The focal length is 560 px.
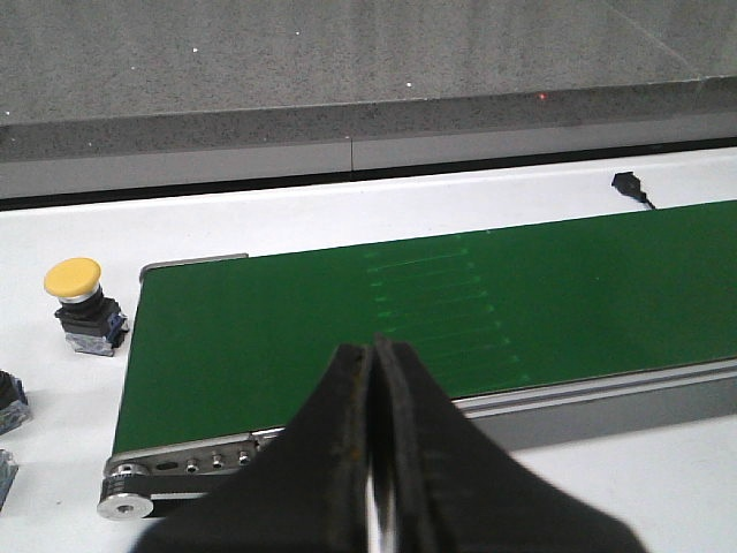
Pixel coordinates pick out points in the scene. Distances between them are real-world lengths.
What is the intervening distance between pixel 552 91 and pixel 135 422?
48.6 centimetres

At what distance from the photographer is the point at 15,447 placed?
1.282 feet

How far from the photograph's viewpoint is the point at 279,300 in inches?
15.78

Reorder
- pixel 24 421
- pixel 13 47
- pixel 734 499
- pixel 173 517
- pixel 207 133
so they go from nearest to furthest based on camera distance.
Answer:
pixel 173 517
pixel 734 499
pixel 24 421
pixel 207 133
pixel 13 47

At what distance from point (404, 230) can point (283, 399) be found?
0.264 meters

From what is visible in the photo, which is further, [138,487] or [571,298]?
[571,298]

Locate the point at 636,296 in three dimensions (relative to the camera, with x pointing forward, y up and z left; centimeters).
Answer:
(40.1, -3.2, -18.8)

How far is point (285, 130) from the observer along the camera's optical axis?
0.575 m

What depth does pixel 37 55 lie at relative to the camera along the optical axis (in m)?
0.641

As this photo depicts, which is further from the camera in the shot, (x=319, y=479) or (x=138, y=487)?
(x=138, y=487)

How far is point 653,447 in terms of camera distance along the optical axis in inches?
15.38

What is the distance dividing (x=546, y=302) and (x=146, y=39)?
21.94 inches

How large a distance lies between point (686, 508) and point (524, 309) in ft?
0.517

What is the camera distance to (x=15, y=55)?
2.100 feet

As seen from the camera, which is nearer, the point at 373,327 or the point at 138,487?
the point at 138,487

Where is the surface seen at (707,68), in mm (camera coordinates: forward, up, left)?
(615, 197, -365)

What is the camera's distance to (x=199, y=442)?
0.318 meters

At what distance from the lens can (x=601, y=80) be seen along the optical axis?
593mm

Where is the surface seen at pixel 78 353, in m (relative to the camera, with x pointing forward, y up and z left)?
(0.452, -0.081, 0.231)

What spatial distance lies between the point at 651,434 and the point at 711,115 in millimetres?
419

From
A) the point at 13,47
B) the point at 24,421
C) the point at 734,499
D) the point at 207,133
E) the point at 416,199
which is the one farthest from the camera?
the point at 13,47

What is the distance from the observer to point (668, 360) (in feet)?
1.182

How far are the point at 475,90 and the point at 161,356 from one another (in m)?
0.397
